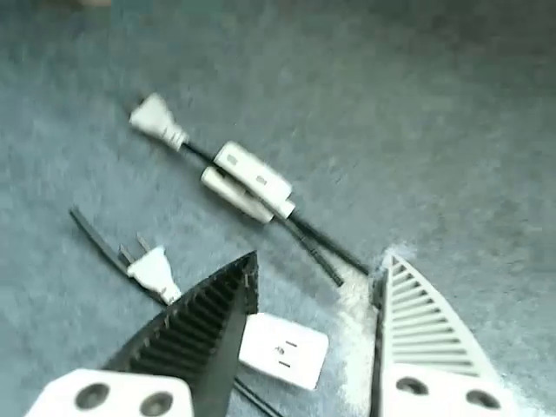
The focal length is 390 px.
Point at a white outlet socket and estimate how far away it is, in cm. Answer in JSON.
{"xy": [282, 351], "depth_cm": 22.0}
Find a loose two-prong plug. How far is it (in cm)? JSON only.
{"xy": [152, 271], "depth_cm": 23.9}
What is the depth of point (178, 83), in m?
0.258
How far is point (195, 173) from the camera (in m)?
0.251
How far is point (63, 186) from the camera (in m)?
0.251
